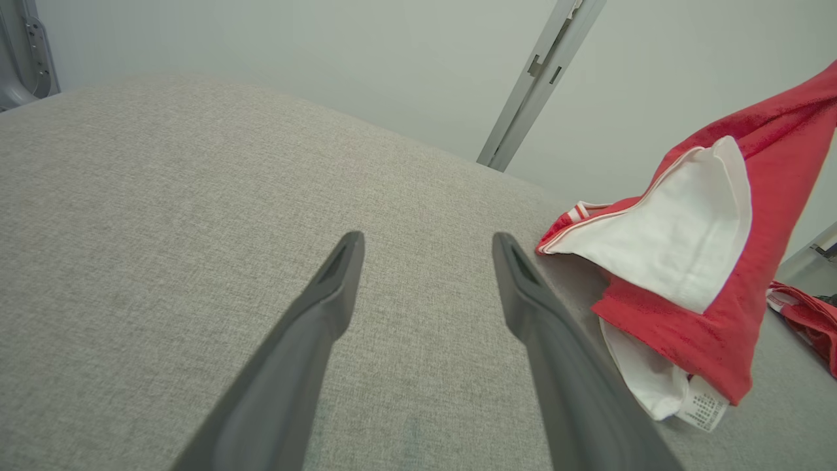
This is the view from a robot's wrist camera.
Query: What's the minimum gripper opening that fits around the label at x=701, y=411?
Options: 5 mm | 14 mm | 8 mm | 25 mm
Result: 25 mm
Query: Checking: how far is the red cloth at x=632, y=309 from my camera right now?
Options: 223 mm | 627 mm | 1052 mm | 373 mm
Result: 223 mm
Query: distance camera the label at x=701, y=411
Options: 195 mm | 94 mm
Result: 195 mm
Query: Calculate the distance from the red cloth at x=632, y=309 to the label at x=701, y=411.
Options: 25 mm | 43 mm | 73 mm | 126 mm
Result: 73 mm
